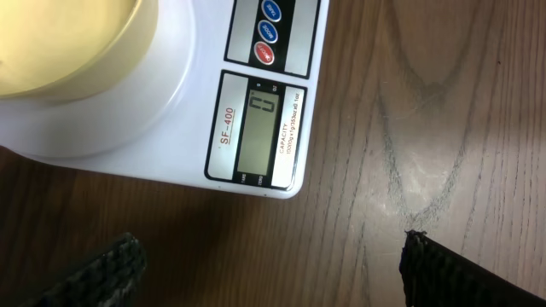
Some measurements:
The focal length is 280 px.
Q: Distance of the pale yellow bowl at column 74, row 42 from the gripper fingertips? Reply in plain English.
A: Straight-line range from the fingertips to the pale yellow bowl: 0.156 meters.
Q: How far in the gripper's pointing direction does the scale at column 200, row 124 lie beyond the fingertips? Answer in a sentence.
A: The forward distance from the fingertips along the gripper's axis to the scale is 0.087 meters.
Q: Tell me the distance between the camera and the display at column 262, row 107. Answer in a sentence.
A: The camera is separated from the display by 0.175 meters.
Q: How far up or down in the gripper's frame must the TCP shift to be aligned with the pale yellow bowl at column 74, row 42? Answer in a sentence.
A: In the end effector's frame, the vertical correction needed to align with the pale yellow bowl at column 74, row 42 is 0.061 meters up.
